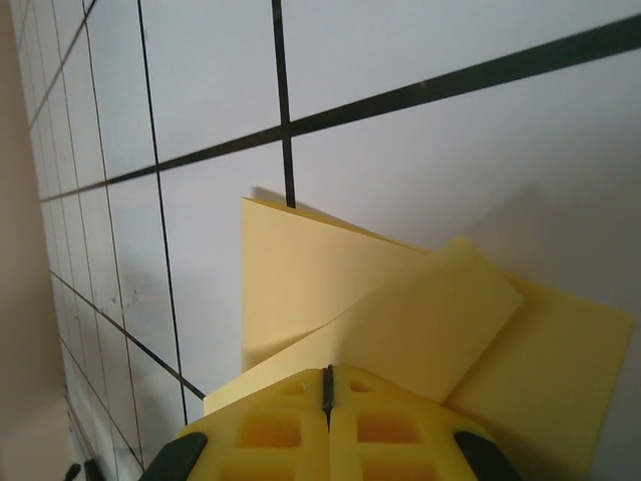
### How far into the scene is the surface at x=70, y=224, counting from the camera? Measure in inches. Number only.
15.1

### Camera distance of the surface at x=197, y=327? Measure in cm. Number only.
16.5

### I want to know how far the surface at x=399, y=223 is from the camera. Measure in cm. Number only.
7.8

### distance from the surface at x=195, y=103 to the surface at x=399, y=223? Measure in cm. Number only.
9.8

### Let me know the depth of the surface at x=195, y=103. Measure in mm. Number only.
140

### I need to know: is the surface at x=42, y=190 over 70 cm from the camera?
no

